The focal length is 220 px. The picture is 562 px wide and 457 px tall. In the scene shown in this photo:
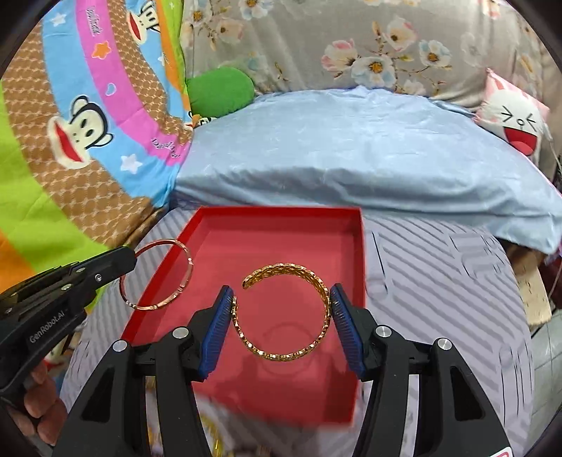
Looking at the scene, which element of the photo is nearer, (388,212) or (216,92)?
(388,212)

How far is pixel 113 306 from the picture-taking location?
26.3cm

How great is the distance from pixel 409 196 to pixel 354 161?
12.2 centimetres

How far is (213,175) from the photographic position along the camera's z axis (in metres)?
0.44

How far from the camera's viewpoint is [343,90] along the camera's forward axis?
2.761ft

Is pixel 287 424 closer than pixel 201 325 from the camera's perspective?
No

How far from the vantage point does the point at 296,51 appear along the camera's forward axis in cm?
74.7

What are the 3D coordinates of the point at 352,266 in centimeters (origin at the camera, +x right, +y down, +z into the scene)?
(8.7, 3.6, 25.7)

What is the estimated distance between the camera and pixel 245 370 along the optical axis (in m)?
0.19

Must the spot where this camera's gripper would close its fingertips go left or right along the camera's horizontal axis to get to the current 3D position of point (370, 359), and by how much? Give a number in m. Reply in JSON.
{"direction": "right", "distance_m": 0.031}

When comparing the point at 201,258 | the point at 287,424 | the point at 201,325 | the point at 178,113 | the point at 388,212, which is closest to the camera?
the point at 201,325

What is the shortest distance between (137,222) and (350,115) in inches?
26.42

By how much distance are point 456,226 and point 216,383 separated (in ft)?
1.29

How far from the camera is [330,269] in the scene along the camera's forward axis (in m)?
0.26

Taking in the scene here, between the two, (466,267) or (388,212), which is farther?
(388,212)

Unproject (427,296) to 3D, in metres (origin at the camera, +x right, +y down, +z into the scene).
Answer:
(0.169, 0.069, 0.204)

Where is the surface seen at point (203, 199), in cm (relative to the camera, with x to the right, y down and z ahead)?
(-18.4, -8.6, 48.0)

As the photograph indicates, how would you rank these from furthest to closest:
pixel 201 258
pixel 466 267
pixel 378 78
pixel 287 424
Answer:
1. pixel 378 78
2. pixel 201 258
3. pixel 466 267
4. pixel 287 424

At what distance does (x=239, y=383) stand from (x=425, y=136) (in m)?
0.65

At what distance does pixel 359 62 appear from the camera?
729 mm

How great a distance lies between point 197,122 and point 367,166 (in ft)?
2.51

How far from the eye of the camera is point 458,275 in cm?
21.0

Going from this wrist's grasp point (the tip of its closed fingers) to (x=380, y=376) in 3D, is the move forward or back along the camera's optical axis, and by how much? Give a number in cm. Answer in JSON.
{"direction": "back", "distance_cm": 7.4}

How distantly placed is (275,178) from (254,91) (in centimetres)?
83.7

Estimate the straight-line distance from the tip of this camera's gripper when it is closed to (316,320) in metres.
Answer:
0.11

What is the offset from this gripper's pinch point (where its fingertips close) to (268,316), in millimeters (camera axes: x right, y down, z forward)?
(-16, 52, 100)

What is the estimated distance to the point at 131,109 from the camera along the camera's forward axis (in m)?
0.44
